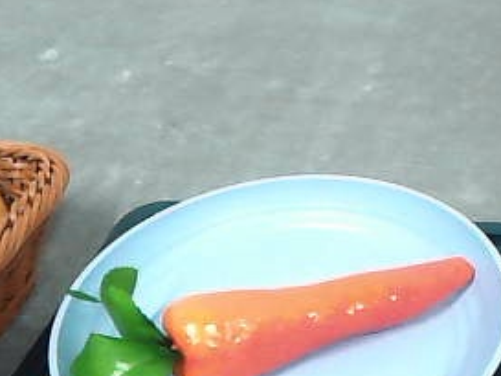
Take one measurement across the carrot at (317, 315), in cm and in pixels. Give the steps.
Real span ≈ 13.6 cm
Endpoints: (177, 349), (473, 279)
Span in pixels = √((473 - 177)² + (349 - 279)²) = 304 px
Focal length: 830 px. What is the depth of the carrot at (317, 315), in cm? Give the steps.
Distance = focal length × real span / span in pixels = 830 × 13.6 / 304 = 37.1 cm
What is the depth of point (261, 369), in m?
0.34
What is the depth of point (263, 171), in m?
0.49
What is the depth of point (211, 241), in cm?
41.6
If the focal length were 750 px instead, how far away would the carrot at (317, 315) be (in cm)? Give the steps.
Distance = focal length × real span / span in pixels = 750 × 13.6 / 304 = 33.6 cm
